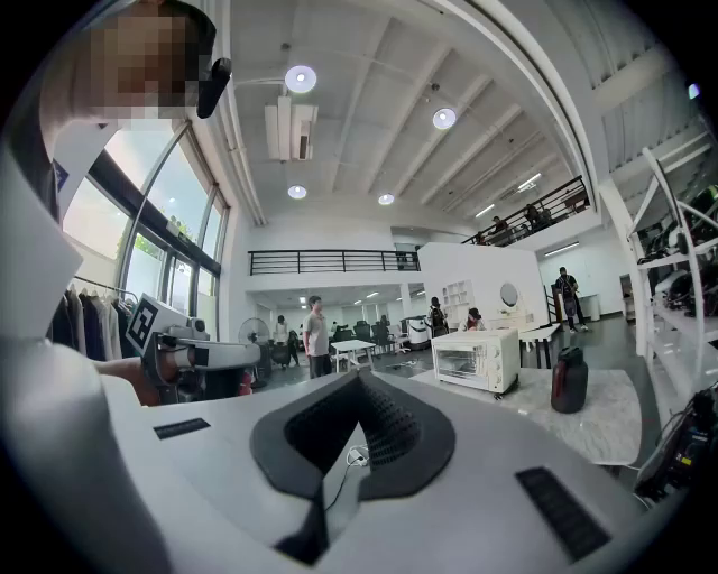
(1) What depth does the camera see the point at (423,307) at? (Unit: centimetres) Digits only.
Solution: 621
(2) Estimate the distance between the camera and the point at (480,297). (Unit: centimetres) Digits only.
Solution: 388
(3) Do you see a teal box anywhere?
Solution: No.
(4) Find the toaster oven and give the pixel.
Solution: (476,359)
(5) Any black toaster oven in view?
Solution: No.
